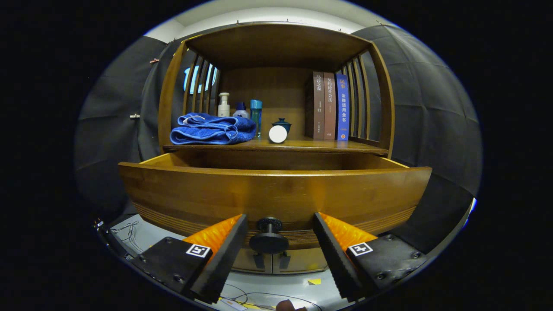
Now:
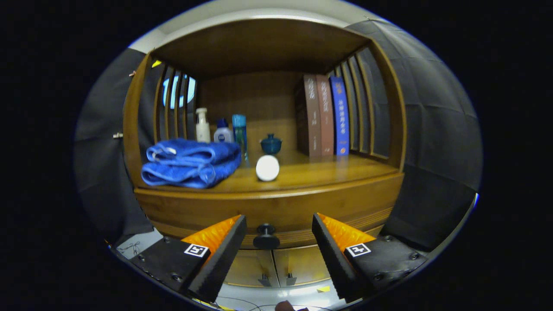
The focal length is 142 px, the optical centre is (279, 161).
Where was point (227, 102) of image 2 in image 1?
[245, 90]
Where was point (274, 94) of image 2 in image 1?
[288, 87]
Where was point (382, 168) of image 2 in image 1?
[372, 147]
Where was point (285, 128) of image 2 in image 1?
[295, 116]
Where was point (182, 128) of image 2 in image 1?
[205, 108]
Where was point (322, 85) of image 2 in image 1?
[328, 80]
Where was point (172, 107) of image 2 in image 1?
[199, 89]
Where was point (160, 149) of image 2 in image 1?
[190, 116]
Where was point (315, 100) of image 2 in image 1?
[321, 92]
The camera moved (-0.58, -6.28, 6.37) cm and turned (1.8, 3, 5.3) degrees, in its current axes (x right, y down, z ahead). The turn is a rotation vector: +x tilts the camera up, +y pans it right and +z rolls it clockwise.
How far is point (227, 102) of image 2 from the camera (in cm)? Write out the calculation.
Same point in image 1: (245, 90)
Lens distortion: too large to triangulate
Depth by eye ≈ 46.6 cm
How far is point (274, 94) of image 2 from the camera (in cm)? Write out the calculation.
Same point in image 1: (288, 87)
Lens distortion: too large to triangulate
Depth by eye ≈ 47.5 cm
